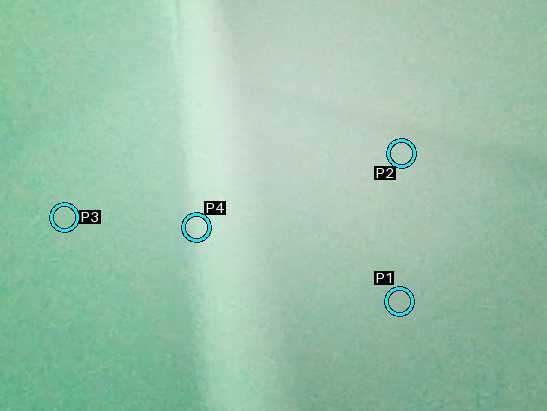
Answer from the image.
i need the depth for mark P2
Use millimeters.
Depth: 86 millimetres.
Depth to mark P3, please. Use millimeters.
The camera is 89 millimetres from mark P3.
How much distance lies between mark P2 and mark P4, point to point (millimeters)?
I get 23 millimetres.
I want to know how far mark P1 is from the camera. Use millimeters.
Maybe 87 millimetres.
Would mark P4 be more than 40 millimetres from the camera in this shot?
Yes.
